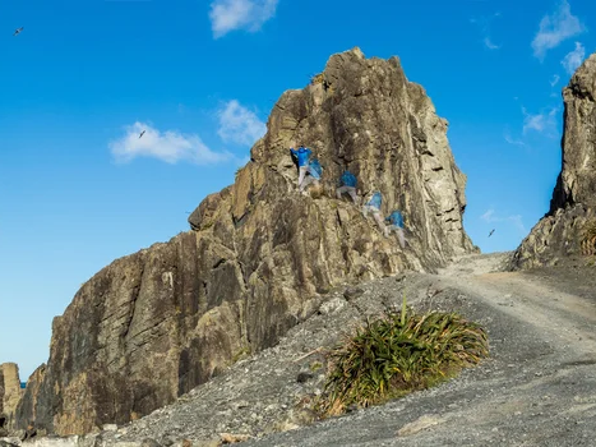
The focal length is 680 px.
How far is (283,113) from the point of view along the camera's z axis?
3902cm

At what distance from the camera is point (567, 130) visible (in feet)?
124

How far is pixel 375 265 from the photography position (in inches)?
1210

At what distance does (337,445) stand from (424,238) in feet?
90.1

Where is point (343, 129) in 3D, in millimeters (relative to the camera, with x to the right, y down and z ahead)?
(2545, -5206, 37751)

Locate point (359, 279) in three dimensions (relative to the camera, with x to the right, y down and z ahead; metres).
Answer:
(2.69, 2.44, 29.88)

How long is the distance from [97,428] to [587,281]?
2137 centimetres

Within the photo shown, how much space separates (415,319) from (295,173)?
60.7ft

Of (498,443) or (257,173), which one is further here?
(257,173)

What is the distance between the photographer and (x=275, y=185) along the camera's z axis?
34826mm

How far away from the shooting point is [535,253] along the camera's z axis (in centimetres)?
3405

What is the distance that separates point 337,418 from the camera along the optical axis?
629 inches

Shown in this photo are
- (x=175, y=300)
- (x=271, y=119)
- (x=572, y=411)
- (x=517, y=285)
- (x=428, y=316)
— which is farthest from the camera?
(x=271, y=119)

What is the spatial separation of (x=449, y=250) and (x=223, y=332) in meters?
22.9

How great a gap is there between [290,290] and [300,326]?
2924mm

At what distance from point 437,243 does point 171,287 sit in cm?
1780

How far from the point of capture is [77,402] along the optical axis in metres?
31.2

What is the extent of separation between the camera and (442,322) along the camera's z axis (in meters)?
19.3

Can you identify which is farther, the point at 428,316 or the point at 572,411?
the point at 428,316

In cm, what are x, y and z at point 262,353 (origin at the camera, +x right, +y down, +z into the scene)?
(-136, 491, 2573)

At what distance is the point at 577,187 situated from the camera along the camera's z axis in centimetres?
3579

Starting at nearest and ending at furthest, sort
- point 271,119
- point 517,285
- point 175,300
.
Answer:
point 517,285
point 175,300
point 271,119

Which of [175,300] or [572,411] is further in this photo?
[175,300]
